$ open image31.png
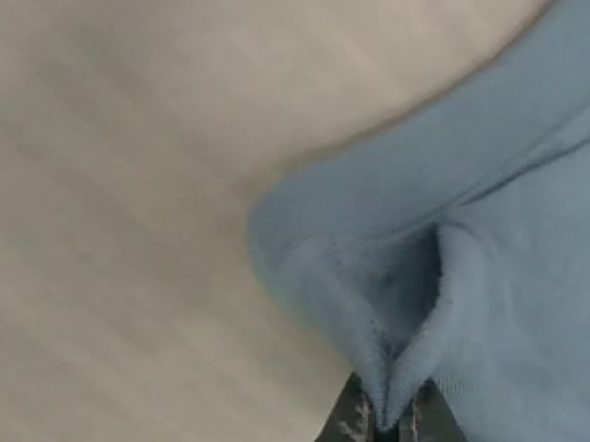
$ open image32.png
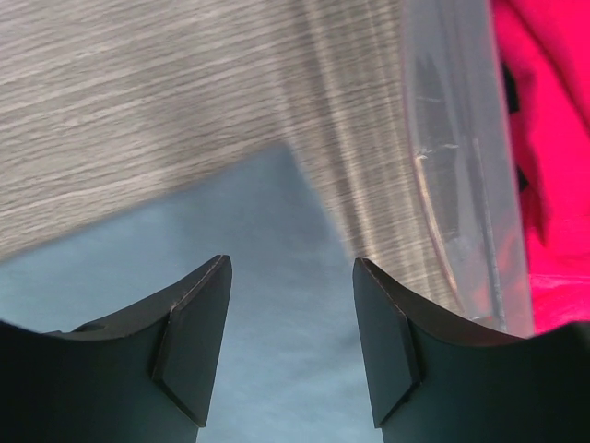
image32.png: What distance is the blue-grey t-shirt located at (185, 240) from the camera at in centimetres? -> 18.2
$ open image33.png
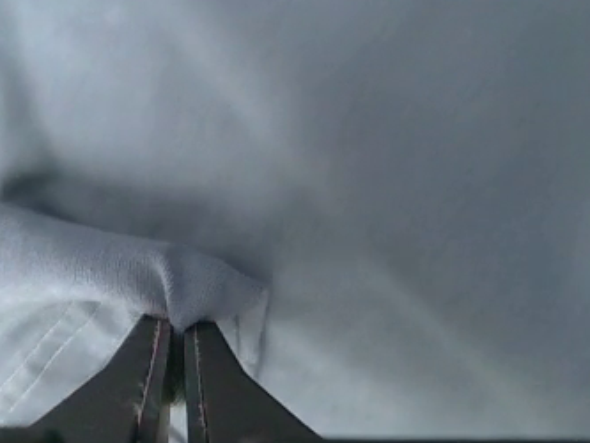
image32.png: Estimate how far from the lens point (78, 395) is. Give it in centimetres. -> 5.3
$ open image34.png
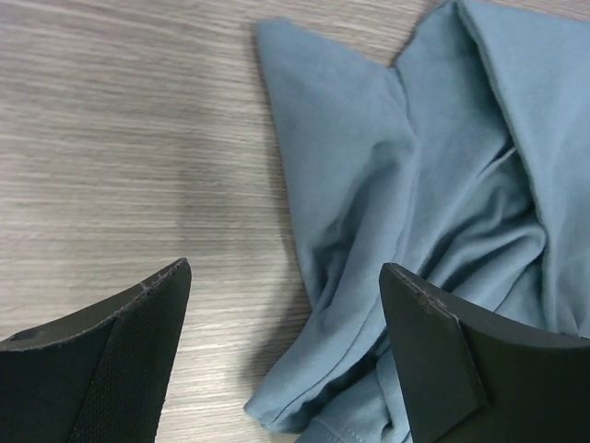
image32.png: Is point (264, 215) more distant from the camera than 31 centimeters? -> no
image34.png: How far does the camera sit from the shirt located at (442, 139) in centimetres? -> 22.1
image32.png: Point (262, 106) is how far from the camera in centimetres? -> 17.2
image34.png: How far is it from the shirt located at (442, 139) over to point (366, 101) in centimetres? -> 6.1
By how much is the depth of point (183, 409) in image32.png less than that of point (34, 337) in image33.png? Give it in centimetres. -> 8.6
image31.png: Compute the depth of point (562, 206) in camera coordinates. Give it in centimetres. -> 21.8
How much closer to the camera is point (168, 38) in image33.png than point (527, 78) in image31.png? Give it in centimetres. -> 6.7
